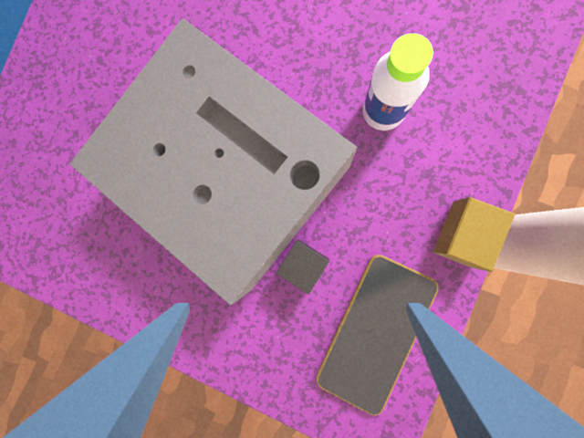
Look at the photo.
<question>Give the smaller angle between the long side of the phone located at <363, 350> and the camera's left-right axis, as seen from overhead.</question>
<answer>Around 65°.</answer>
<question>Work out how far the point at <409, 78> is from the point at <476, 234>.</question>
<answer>Around 14.7 cm.</answer>
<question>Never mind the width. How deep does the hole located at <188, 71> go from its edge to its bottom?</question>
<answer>Around 0.5 cm.</answer>
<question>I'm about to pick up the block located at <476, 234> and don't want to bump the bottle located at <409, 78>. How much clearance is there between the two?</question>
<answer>Around 9.6 cm.</answer>
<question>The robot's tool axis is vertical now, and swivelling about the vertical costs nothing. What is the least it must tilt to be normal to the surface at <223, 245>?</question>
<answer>Around 0°.</answer>
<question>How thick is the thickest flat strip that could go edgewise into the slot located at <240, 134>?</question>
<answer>Around 1.9 cm.</answer>
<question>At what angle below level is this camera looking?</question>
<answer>Around 83°.</answer>
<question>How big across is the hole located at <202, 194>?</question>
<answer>Around 1.7 cm.</answer>
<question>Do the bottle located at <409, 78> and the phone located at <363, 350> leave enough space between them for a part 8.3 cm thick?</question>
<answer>Yes.</answer>
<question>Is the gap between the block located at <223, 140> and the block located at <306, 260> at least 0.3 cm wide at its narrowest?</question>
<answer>Yes.</answer>
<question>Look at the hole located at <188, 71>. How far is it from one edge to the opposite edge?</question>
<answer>Around 1.2 cm.</answer>
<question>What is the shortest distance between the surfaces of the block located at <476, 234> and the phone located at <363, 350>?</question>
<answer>Around 2.4 cm.</answer>
